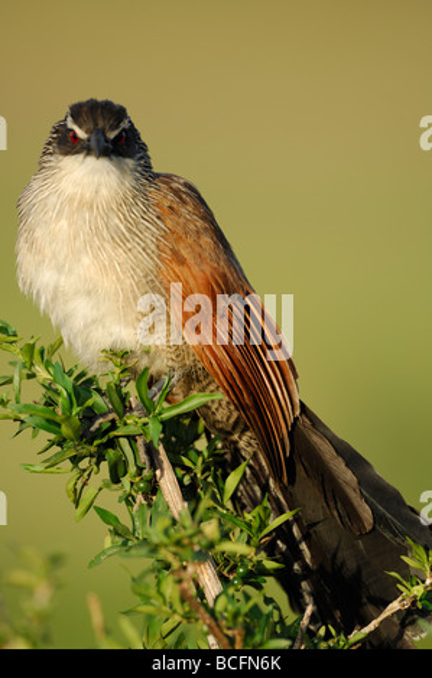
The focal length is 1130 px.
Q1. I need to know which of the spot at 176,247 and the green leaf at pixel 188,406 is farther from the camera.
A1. the spot at 176,247

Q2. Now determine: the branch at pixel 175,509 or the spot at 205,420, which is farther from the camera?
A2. the spot at 205,420

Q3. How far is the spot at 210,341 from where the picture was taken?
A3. 651mm

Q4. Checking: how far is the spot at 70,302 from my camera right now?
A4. 678mm

